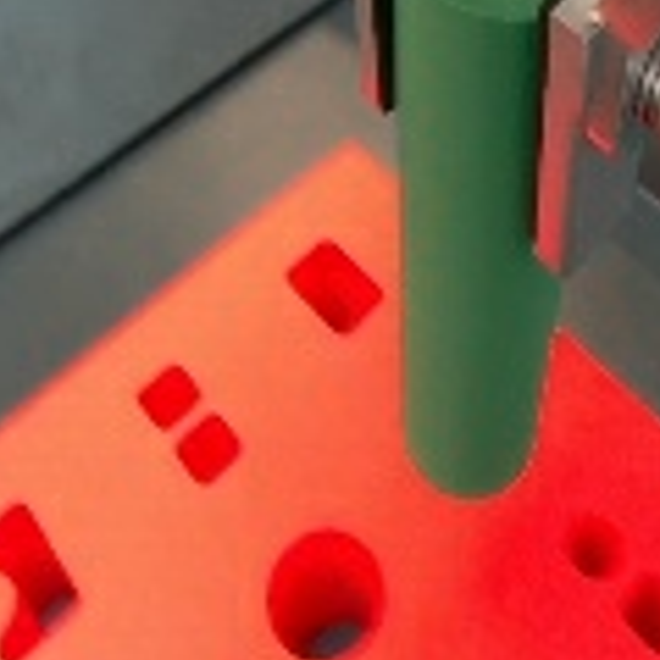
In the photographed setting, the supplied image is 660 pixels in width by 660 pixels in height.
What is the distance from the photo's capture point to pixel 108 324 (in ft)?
1.352

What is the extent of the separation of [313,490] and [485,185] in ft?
0.574

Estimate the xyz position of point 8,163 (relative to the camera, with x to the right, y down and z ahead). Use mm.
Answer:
(-156, -61, 446)

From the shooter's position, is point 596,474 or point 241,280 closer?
point 596,474

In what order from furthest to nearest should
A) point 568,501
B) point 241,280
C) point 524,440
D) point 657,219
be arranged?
point 657,219, point 241,280, point 568,501, point 524,440

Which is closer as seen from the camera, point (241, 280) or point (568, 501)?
point (568, 501)

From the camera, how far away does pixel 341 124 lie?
18.30 inches

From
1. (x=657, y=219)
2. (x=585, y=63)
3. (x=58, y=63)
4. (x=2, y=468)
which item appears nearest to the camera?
(x=585, y=63)

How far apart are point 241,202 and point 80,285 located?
3.21 inches

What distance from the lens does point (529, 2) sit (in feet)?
0.376

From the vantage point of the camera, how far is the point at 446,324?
0.515ft

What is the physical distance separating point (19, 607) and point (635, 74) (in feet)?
0.805

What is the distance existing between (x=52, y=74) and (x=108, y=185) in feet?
0.162

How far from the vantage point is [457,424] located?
0.174m

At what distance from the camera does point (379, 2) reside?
0.450 feet

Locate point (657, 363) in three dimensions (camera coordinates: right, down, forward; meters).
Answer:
(0.144, 0.011, 0.366)

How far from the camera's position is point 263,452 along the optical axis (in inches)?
12.02

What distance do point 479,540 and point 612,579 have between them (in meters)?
0.043

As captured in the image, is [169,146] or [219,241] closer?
[219,241]

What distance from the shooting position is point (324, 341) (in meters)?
0.327

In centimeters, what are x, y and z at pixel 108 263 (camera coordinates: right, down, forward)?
(-10.5, -2.4, 43.2)

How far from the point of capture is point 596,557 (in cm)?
28.4
